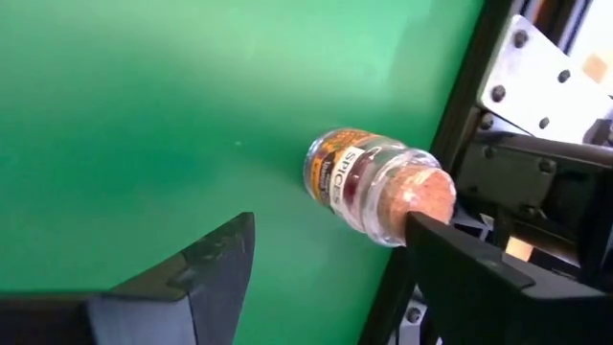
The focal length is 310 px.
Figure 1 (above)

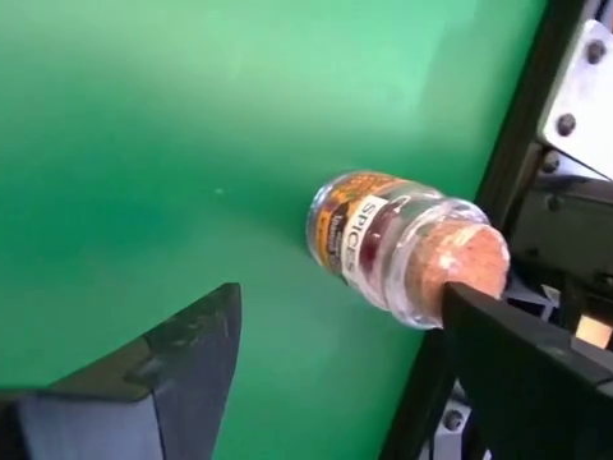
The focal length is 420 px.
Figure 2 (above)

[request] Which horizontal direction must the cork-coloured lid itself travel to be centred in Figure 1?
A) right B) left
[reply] B) left
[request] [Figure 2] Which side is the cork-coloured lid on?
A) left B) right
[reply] B) right
